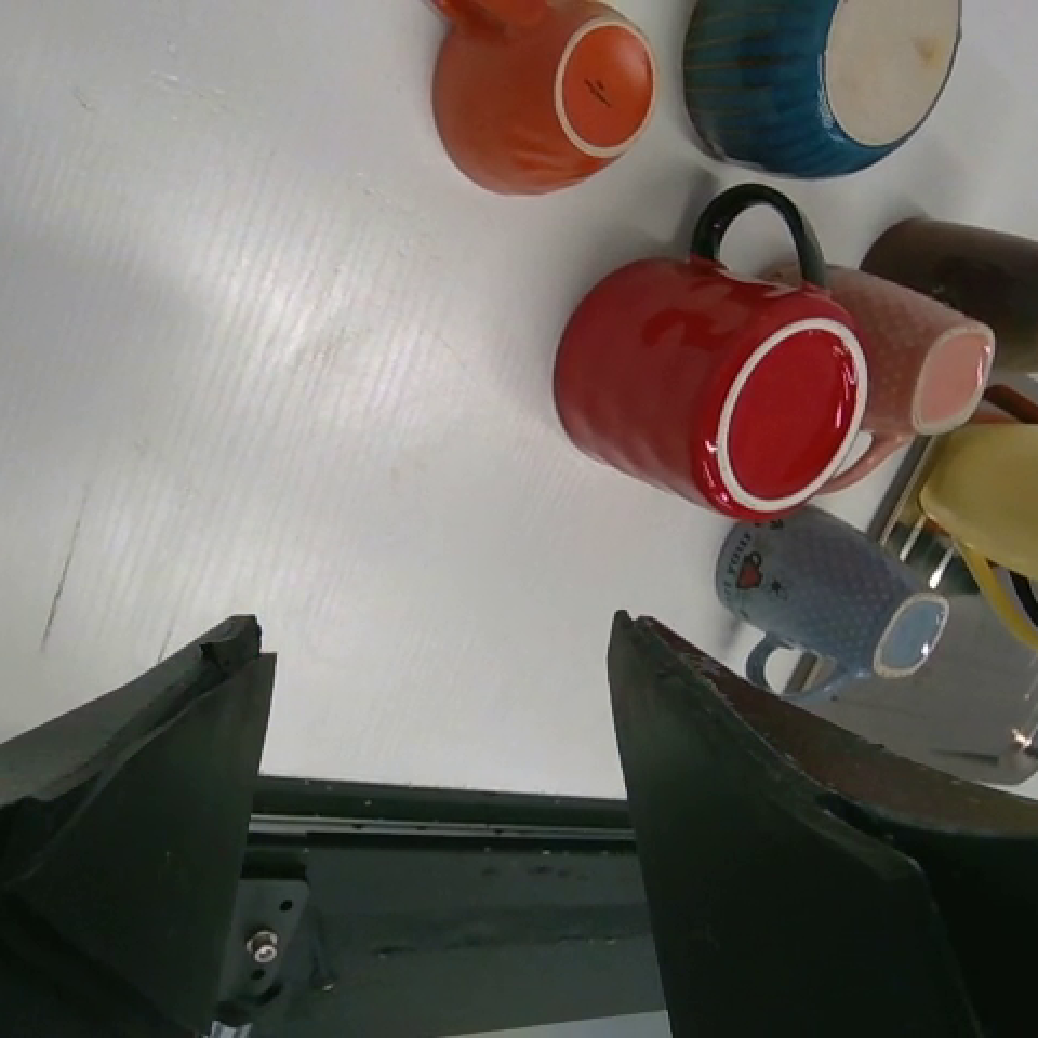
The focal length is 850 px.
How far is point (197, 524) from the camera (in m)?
0.30
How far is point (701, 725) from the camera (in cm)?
9.5
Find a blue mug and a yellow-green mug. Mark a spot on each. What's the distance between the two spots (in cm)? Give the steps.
Blue mug: pixel (805, 578), depth ≈ 39.2 cm
Yellow-green mug: pixel (1032, 498), depth ≈ 41.6 cm
Offset in the image plane ≈ 13.0 cm
Depth offset = 41.6 - 39.2 = 2.4 cm
Total distance = √(offset in the image plane² + depth offset²) = √(13.0² + 2.4²) = 13.2 cm
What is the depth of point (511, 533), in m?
0.36
